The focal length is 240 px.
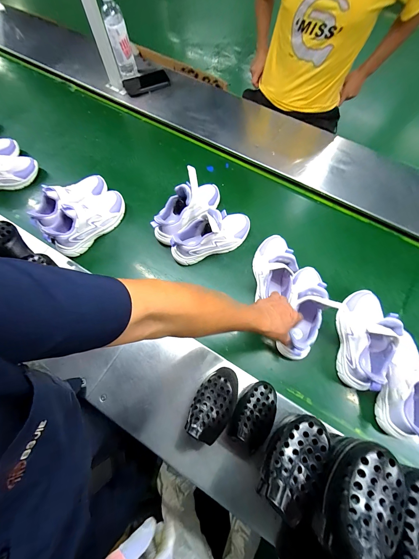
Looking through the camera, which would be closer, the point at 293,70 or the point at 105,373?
the point at 105,373

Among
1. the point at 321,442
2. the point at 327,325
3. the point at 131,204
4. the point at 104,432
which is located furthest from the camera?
the point at 131,204

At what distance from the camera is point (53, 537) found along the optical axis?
24.7 cm

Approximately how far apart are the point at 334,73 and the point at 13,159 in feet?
3.539

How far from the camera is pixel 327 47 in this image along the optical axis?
0.742m

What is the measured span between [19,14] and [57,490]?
67.05 inches

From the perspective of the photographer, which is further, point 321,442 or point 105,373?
point 105,373

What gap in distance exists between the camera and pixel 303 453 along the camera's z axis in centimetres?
36.3

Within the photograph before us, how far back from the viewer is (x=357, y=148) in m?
0.731

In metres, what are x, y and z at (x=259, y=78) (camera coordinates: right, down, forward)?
(0.211, -0.840, 1.010)

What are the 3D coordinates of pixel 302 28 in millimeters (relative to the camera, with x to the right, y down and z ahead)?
(276, -745, 717)

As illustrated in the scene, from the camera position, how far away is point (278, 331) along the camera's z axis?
44.1 cm

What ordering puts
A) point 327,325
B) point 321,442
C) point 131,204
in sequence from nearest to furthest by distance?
point 321,442, point 327,325, point 131,204

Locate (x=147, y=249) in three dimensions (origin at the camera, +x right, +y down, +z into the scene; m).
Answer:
(-0.183, -0.088, 0.716)

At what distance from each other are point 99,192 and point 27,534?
28.28 inches

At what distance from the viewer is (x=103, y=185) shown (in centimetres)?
73.9

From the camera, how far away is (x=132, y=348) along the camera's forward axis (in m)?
0.573

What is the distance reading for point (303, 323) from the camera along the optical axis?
0.587 meters

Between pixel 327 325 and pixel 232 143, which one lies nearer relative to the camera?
pixel 327 325

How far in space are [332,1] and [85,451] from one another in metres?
1.135

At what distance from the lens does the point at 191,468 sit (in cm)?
50.0

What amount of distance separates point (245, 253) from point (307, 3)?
70.5 centimetres

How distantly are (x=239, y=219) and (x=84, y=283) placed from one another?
0.507 m
